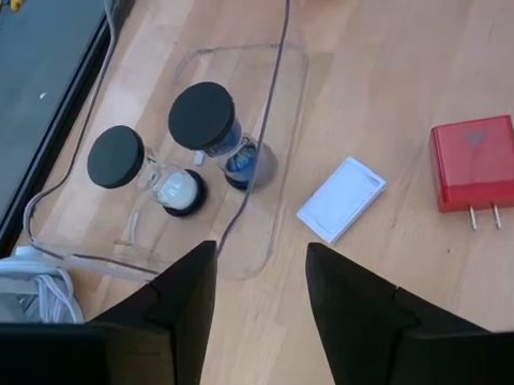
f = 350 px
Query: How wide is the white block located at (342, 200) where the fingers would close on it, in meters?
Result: 0.036 m
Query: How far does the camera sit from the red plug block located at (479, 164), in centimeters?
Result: 21.8 cm
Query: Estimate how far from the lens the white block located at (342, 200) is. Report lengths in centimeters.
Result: 25.8 cm
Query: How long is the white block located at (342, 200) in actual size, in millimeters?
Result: 62 mm
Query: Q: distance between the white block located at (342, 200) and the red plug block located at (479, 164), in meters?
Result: 0.088 m
